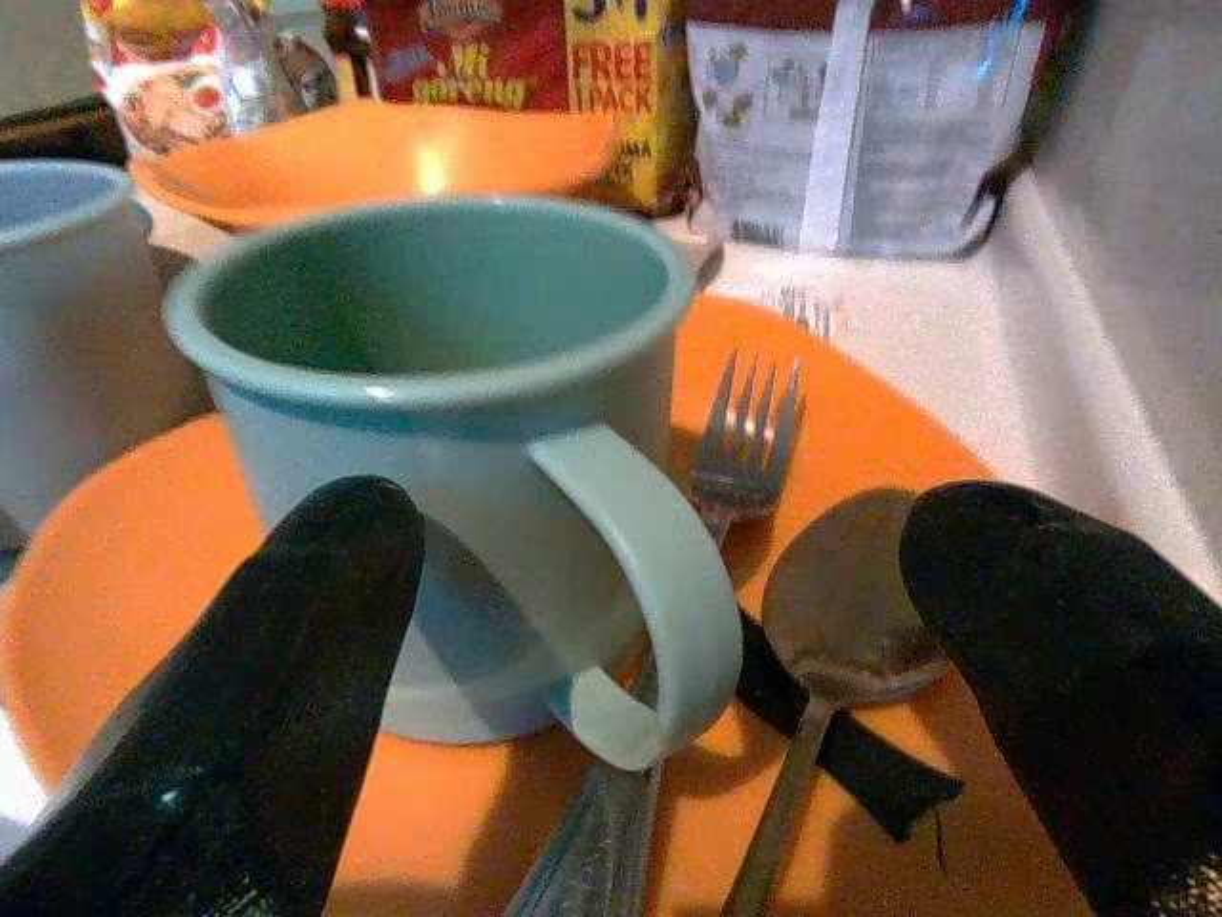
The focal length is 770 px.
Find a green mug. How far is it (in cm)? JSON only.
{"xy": [447, 440], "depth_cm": 10.0}
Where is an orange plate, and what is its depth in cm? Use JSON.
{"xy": [113, 574], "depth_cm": 16.9}
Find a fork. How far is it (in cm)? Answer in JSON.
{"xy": [736, 447], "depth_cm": 21.1}
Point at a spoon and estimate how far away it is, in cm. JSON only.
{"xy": [831, 631], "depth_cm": 15.2}
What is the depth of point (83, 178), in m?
0.21
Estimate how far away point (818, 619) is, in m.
0.15
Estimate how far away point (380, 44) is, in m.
0.41
